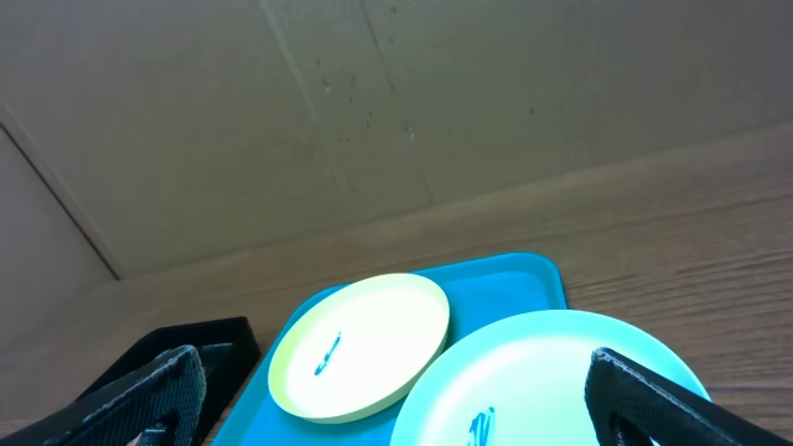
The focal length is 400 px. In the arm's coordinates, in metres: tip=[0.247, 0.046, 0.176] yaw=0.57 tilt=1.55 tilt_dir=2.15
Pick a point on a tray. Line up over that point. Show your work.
Tray: at (502, 285)
Going straight down, the gripper lands: below the picture
Error right in the picture ≈ 0.044 m
Error up in the picture ≈ 0.260 m
Picture right, in the arm's axes = (cos(yaw), sin(yaw)) = (cos(0.57), sin(0.57)) = (0.842, 0.540)
Picture up, in the arm's axes = (-sin(yaw), cos(yaw)) = (-0.540, 0.842)
Move = error right · picture right + error up · picture up = 0.044 · (0.842, 0.540) + 0.260 · (-0.540, 0.842) = (-0.103, 0.243) m
Target = tip + move = (0.247, 0.046) + (-0.103, 0.243) = (0.144, 0.289) m
Distance to move = √((-0.103)² + 0.243²) = 0.264 m
Lined up already (within 0.02 m)? 0.264 ≥ 0.02, so no
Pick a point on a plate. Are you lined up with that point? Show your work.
Plate: at (356, 351)
Going straight down, the gripper lands: below the picture
Error right in the picture ≈ -0.108 m
Error up in the picture ≈ 0.226 m
Picture right, in the arm's axes = (cos(yaw), sin(yaw)) = (cos(0.57), sin(0.57)) = (0.842, 0.540)
Picture up, in the arm's axes = (-sin(yaw), cos(yaw)) = (-0.540, 0.842)
Move = error right · picture right + error up · picture up = -0.108 · (0.842, 0.540) + 0.226 · (-0.540, 0.842) = (-0.213, 0.132) m
Target = tip + move = (0.247, 0.046) + (-0.213, 0.132) = (0.034, 0.178) m
Distance to move = √((-0.213)² + 0.132²) = 0.251 m
Lined up (within 0.02 m)? 0.251 ≥ 0.02, so no
